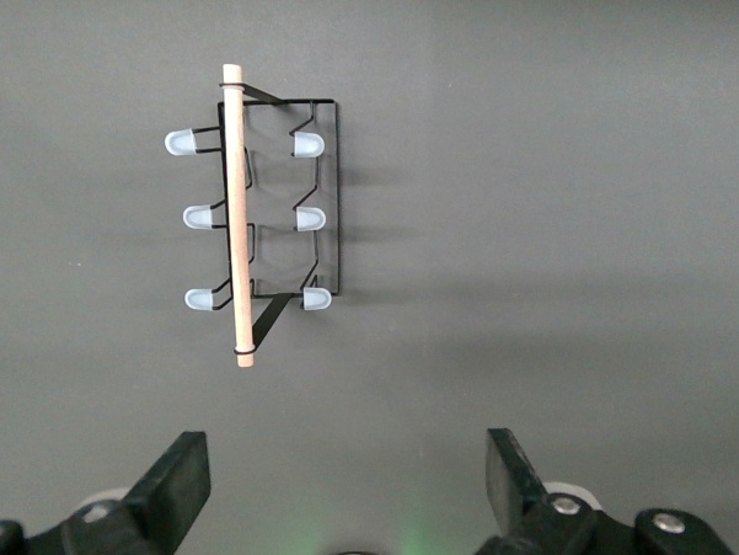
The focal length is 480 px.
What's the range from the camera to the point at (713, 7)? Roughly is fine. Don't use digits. fifty centimetres
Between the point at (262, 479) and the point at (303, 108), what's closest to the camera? the point at (303, 108)
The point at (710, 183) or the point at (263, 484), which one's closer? the point at (710, 183)
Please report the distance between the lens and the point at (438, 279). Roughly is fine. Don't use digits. fifty-eight centimetres
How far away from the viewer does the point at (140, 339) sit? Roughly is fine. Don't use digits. sixty-one centimetres
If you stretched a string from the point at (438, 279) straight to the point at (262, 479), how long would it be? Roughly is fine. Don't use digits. thirty-seven centimetres
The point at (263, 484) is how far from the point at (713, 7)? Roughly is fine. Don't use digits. seventy-nine centimetres
